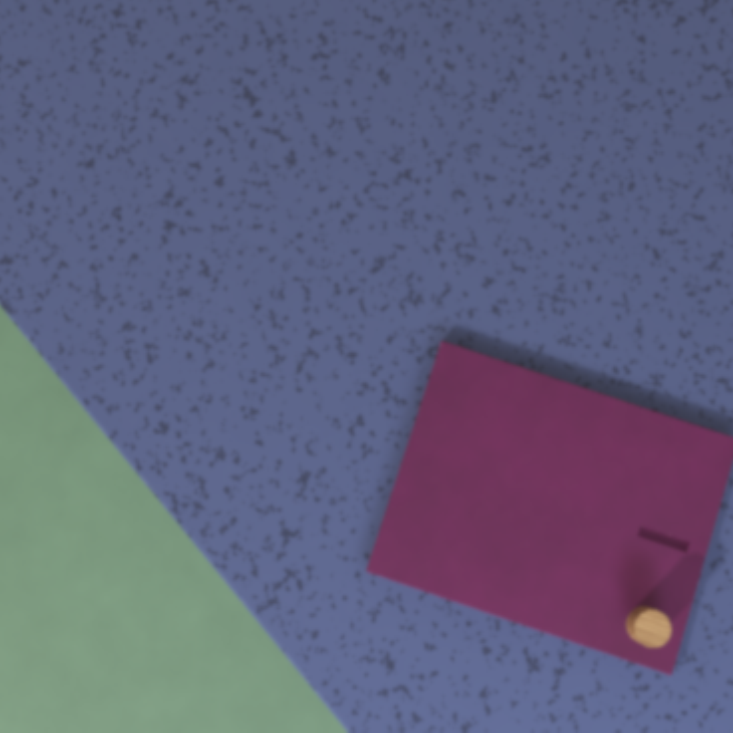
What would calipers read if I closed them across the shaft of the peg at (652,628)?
2 centimetres

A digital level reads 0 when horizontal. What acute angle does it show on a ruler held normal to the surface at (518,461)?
90°

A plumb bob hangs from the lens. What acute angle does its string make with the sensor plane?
85°

